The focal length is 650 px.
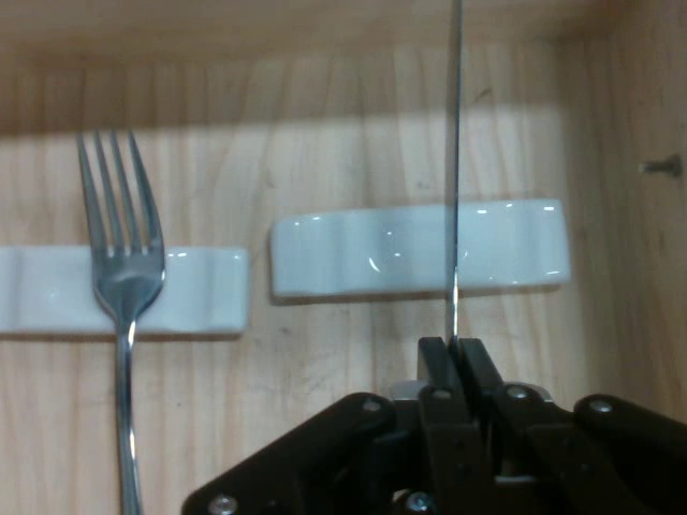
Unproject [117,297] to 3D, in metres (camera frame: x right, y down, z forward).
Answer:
(-0.087, 0.016, 0.250)

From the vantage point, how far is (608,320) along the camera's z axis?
25.4 centimetres

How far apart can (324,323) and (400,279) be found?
3.5 cm

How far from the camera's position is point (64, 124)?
0.272 m

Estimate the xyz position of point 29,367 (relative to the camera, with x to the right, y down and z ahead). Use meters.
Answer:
(-0.124, 0.044, 0.258)

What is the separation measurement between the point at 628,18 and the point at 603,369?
0.135 metres

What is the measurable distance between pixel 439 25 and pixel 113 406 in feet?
0.645

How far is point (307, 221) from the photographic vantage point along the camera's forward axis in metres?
0.259

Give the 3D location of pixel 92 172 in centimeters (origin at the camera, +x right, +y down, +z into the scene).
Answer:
(-10.2, -3.5, 26.7)

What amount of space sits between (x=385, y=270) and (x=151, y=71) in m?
0.130

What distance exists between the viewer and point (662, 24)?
22.4 cm

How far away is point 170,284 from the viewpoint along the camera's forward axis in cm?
25.4

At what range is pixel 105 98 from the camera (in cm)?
27.4

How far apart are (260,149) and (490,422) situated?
0.167 metres

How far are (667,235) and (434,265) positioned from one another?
0.082 m

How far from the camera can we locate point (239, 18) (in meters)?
0.246

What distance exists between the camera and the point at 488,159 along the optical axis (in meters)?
0.265

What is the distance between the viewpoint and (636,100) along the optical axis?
24.8 cm
